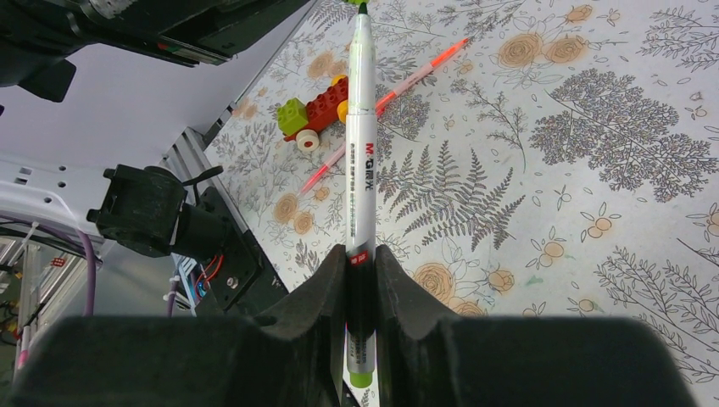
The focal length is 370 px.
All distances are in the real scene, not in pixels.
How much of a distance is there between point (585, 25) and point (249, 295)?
1.416 feet

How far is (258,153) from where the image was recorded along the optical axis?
52.6 centimetres

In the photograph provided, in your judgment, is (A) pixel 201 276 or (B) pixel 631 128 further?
(A) pixel 201 276

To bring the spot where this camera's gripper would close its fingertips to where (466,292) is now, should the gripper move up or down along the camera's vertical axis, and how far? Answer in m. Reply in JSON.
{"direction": "down", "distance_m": 0.049}

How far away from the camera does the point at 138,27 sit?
0.117 m

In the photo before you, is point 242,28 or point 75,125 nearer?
point 242,28

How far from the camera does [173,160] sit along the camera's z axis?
2.196 ft

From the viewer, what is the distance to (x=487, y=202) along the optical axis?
0.309 meters

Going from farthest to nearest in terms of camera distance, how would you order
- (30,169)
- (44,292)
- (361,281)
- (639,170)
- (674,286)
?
(44,292) → (30,169) → (639,170) → (674,286) → (361,281)

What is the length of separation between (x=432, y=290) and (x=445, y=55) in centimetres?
24.9

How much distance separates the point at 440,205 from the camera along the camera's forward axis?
332 millimetres

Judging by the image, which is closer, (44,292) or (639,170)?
(639,170)

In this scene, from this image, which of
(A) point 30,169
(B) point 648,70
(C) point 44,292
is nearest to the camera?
(B) point 648,70

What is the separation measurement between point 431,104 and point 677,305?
26.2cm

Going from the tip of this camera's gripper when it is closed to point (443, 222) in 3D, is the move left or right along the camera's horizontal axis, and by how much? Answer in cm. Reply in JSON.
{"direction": "right", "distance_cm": 7.2}

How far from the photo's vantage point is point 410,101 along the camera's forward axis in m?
0.400

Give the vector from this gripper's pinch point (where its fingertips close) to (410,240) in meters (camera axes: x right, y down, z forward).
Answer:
(0.044, 0.012, 0.186)

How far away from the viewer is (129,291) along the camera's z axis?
0.583 m

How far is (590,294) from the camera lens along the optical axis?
0.244 metres

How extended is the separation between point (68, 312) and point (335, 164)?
0.624 metres

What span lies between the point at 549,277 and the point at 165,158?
680mm

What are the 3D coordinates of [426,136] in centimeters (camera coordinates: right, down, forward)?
(6.5, -7.1, 37.0)

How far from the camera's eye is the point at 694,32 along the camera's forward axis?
0.885 feet

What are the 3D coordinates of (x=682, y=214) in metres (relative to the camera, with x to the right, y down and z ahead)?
(0.206, 0.005, 0.233)

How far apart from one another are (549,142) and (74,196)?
17.36 inches

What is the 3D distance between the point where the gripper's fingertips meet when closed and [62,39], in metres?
0.154

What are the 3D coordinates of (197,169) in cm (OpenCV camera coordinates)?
(-27.6, -6.4, 60.8)
